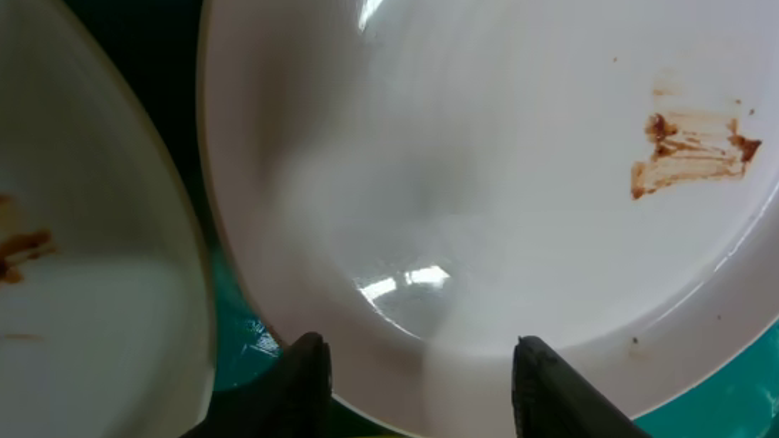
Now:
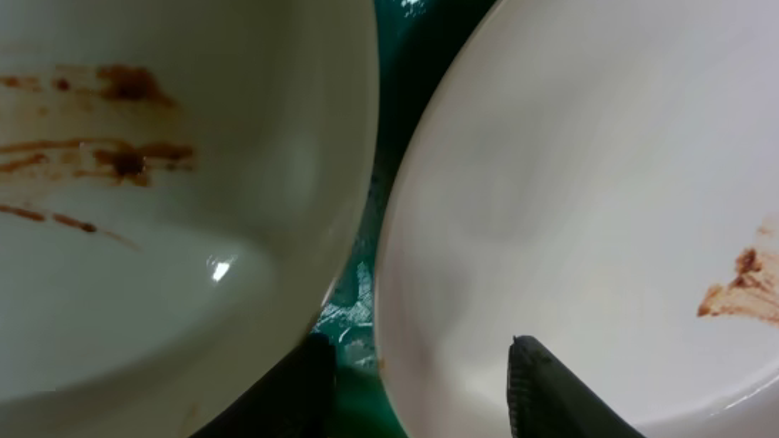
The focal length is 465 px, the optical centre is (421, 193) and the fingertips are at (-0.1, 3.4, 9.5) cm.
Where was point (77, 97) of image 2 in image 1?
out of view
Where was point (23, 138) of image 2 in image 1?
out of view
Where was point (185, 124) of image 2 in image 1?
[26, 211]
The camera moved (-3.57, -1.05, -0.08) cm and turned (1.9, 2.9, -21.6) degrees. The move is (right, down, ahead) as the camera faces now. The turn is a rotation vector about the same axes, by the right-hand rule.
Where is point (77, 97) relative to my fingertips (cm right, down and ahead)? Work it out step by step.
Same point in image 1: out of view, so can't triangulate
Depth by eye ≈ 8.5 cm
Right of the camera = (x - centre x) * depth / focal length = (77 - 421) * 8.5 / 465 = -6.3 cm
Down from the camera = (y - centre y) * depth / focal length = (97 - 193) * 8.5 / 465 = -1.8 cm
Offset = (right, down, depth) - fingertips = (-6.3, -1.8, 8.5) - (-0.1, 3.4, 9.5) = (-6.2, -5.2, -1.0) cm
Would the fingertips close on that exact spot? no
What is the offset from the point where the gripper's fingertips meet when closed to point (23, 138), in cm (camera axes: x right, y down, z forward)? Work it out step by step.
Same point in image 1: out of view, so can't triangulate
Depth by eye ≈ 8.6 cm
Right of the camera = (x - centre x) * depth / focal length = (23 - 421) * 8.6 / 465 = -7.4 cm
Down from the camera = (y - centre y) * depth / focal length = (138 - 193) * 8.6 / 465 = -1.0 cm
Offset = (right, down, depth) - fingertips = (-7.4, -1.0, 8.6) - (-0.1, 3.4, 9.5) = (-7.3, -4.4, -0.9) cm
Would the fingertips close on that exact spot? no
